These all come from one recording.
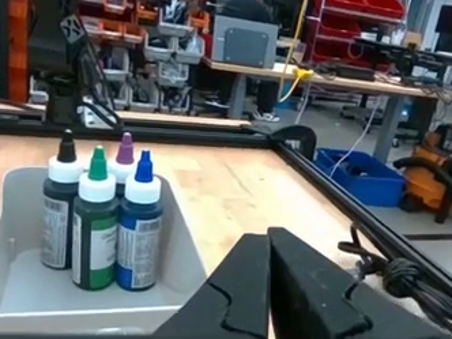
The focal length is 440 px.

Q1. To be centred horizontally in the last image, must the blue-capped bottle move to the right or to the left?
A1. right

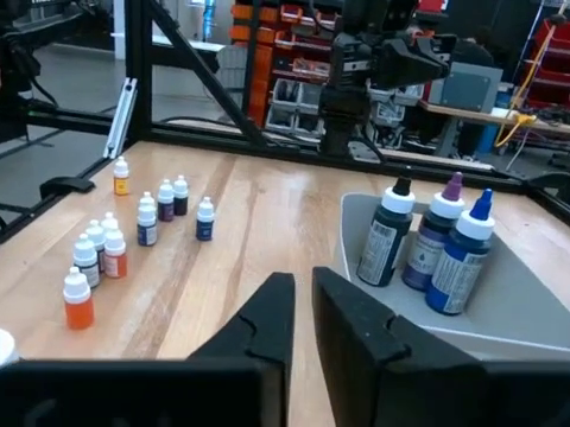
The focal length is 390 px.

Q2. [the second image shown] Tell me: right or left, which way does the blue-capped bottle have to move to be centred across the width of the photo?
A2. left

